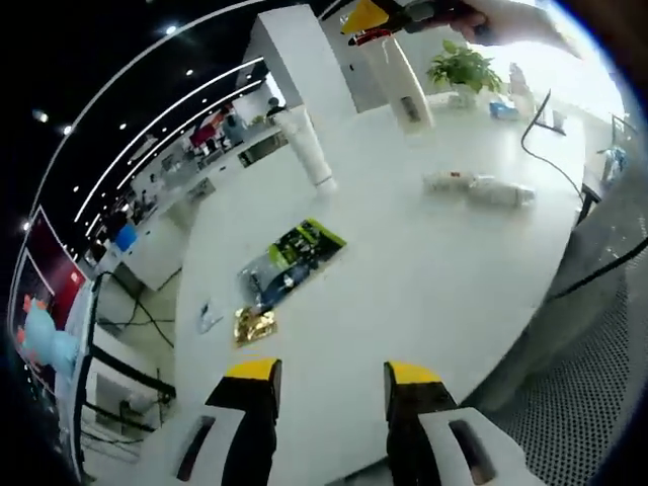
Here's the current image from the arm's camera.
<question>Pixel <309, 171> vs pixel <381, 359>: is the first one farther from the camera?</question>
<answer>yes</answer>
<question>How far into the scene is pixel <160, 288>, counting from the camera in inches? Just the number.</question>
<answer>85.7</answer>
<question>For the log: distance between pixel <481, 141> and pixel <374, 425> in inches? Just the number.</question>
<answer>24.1</answer>
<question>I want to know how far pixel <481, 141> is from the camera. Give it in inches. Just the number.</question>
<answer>15.0</answer>
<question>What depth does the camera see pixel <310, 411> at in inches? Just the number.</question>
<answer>6.4</answer>
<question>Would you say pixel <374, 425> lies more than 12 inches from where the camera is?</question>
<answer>no</answer>
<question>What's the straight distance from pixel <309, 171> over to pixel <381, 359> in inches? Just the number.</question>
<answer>13.1</answer>
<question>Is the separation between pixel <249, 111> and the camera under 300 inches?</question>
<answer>yes</answer>
